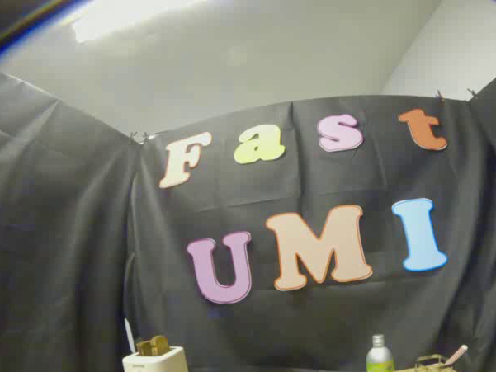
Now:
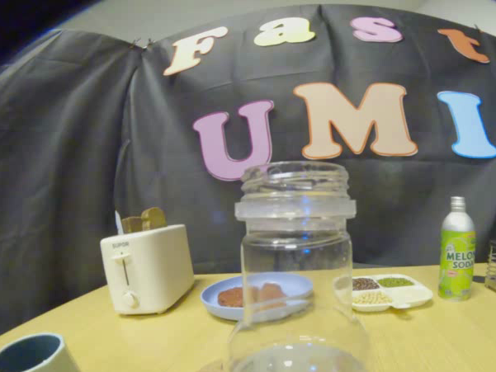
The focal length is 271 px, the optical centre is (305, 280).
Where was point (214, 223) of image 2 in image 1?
[206, 340]
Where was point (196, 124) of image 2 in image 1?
[190, 248]
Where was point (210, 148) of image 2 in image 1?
[202, 273]
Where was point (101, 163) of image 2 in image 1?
[112, 273]
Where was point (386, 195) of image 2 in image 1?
[345, 315]
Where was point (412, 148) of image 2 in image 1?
[367, 272]
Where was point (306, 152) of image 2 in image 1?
[277, 284]
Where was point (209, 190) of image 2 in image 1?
[202, 311]
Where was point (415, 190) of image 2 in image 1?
[371, 308]
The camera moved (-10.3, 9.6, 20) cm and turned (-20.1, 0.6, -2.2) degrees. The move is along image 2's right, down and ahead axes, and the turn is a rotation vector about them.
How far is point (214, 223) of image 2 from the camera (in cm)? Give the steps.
Same point in image 1: (206, 340)
Lens distortion: too large to triangulate
Estimated depth: about 82.9 cm
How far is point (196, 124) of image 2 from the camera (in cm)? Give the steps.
Same point in image 1: (190, 248)
Lens distortion: too large to triangulate
Estimated depth: about 74.3 cm
